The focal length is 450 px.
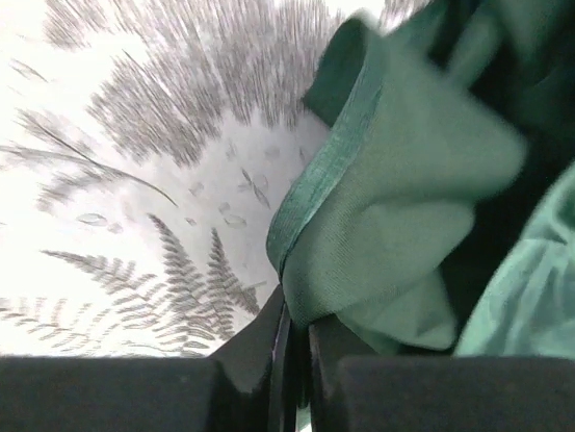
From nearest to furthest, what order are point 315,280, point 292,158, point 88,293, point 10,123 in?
point 315,280
point 10,123
point 88,293
point 292,158

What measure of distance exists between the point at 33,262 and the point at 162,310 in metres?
0.055

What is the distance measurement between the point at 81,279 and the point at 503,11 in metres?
0.228

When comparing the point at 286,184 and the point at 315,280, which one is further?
the point at 286,184

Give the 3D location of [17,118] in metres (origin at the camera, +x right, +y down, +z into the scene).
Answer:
(-0.100, -0.036, 0.170)

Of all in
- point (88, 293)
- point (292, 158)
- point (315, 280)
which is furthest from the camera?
point (292, 158)

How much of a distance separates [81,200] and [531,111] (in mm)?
224

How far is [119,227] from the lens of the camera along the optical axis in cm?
19.0

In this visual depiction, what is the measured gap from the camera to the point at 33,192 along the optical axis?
0.176 m

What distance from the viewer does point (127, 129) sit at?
18.5 centimetres

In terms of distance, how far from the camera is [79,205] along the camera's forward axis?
0.183 metres

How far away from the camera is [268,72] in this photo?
0.201 meters

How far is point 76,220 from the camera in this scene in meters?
0.184

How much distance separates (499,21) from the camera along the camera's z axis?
0.217 metres

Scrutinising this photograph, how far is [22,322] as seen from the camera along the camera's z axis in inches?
7.20

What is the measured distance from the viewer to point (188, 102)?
0.627ft

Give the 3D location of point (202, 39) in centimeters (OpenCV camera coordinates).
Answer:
(-3.5, -7.3, 18.9)

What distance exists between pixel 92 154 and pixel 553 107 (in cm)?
22.5

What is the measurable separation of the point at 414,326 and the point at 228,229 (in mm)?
111

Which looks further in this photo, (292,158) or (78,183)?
(292,158)

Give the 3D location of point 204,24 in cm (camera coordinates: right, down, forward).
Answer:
(-3.4, -7.9, 18.8)
